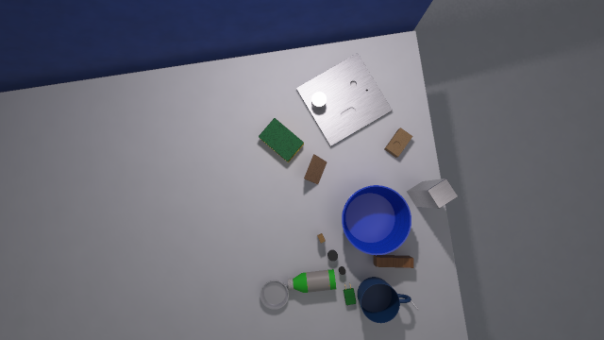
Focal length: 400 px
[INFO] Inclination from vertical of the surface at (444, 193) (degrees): 90
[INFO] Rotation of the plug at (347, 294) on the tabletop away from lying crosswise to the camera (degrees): 80
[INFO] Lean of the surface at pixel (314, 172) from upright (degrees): 29
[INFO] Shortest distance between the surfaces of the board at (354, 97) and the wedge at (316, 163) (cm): 4.2
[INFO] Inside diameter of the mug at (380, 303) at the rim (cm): 9.3
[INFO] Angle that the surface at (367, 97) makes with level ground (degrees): 0
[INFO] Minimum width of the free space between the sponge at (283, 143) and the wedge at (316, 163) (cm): 4.1
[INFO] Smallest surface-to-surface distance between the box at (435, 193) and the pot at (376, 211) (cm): 3.6
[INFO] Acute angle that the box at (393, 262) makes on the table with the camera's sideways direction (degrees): 2
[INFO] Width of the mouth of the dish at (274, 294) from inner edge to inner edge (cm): 7.0
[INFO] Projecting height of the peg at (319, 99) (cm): 4.8
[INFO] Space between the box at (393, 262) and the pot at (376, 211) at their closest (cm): 1.9
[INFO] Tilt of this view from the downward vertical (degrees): 4
